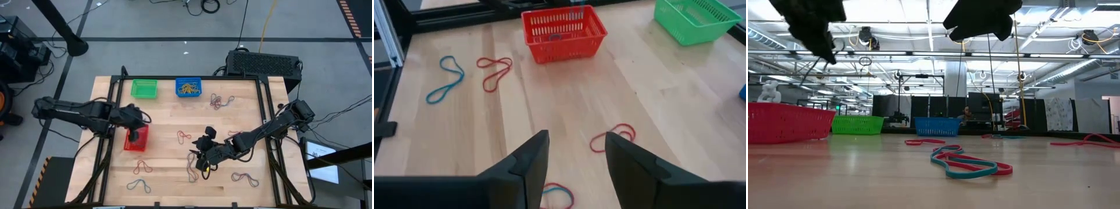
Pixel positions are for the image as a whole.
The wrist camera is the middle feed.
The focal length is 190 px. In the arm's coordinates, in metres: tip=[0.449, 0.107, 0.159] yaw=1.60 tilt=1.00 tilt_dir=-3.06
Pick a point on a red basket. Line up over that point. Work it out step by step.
Red basket: at (563, 31)
Spot straight below the gripper: (578, 195)
Gap right in the picture ≈ -0.019 m
Gap up in the picture ≈ 0.346 m
Picture right, in the arm's axes = (cos(yaw), sin(yaw)) = (cos(1.60), sin(1.60)) = (-0.029, 1.000)
Picture up, in the arm's axes = (-sin(yaw), cos(yaw)) = (-1.000, -0.029)
Move = gap right · picture right + gap up · picture up = -0.019 · (-0.029, 1.000) + 0.346 · (-1.000, -0.029) = (-0.345, -0.029) m
Goal = tip + move = (0.449, 0.107) + (-0.345, -0.029) = (0.104, 0.078) m
Length of the move = √((-0.345)² + (-0.029)²) = 0.346 m
Already lined up (within 0.02 m)? 0.346 ≥ 0.02, so no
